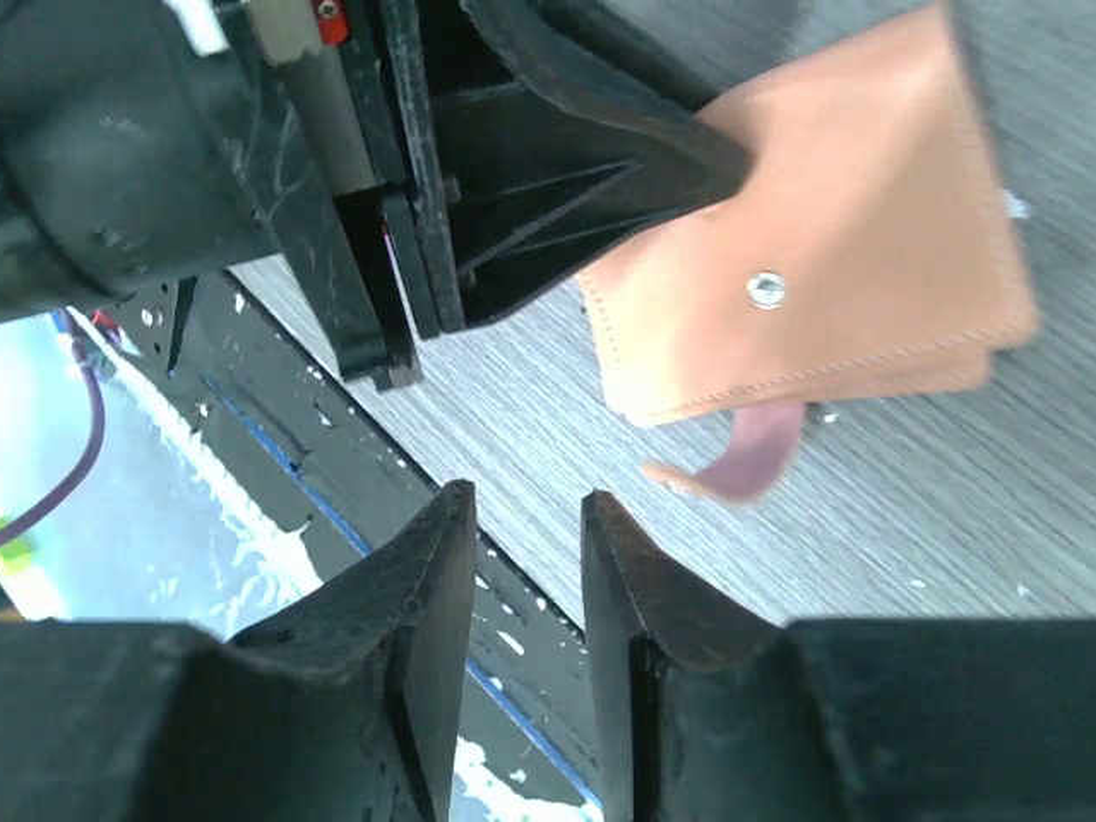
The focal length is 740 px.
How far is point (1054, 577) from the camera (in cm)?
17.4
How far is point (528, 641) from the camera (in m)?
0.30
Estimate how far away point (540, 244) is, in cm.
16.9
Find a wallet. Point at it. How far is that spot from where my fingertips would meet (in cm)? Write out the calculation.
Where the fingertips would meet: at (526, 497), depth ≈ 14.9 cm
Wallet: at (833, 290), depth ≈ 17.4 cm
Ahead = object depth − fingertip depth = 17.4 − 14.9 = 2.5 cm
Right of the fingertips ≈ 7.2 cm
Down from the fingertips ≈ -4.6 cm
Straight-line distance = √(ahead² + right² + down²) = √(2.5² + 7.2² + (-4.6)²) = 8.9 cm
